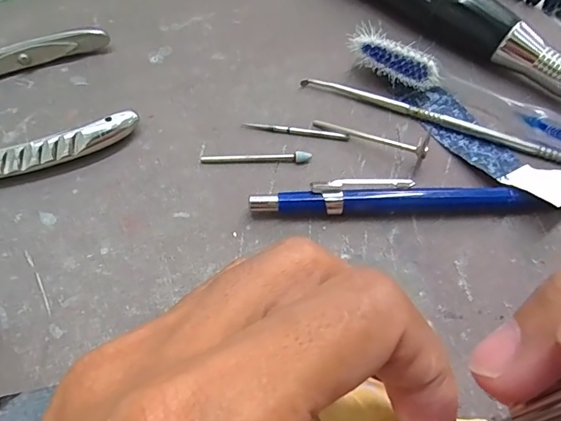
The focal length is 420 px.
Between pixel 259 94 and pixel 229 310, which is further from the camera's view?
pixel 259 94

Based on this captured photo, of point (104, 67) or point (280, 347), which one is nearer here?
point (280, 347)

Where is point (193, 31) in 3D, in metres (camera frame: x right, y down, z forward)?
(-0.041, -0.084, 0.197)

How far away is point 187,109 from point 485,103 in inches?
4.99

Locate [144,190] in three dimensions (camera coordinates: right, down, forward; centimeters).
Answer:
(-5.1, -0.7, 15.6)

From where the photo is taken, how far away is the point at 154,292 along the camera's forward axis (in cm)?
13.9

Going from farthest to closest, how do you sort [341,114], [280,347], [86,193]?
1. [341,114]
2. [86,193]
3. [280,347]

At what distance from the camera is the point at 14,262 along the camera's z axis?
0.141m

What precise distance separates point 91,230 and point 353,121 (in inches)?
4.35

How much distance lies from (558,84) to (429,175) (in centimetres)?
7.0

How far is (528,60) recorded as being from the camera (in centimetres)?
18.0

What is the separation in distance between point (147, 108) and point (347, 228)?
96 mm

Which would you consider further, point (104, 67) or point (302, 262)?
point (104, 67)

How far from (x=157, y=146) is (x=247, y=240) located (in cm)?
5.4

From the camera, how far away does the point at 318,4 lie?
0.211 meters

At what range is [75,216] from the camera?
0.150m

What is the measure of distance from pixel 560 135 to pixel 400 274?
0.291ft

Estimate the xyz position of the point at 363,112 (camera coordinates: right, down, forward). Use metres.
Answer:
(0.035, -0.041, 0.178)

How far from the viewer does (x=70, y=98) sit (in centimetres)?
17.5

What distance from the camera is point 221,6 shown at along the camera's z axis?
0.673ft

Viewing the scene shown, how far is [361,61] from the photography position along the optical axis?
17.7cm

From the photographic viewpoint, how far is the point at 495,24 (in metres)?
0.176

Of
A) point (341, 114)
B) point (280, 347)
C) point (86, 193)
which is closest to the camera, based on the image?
point (280, 347)
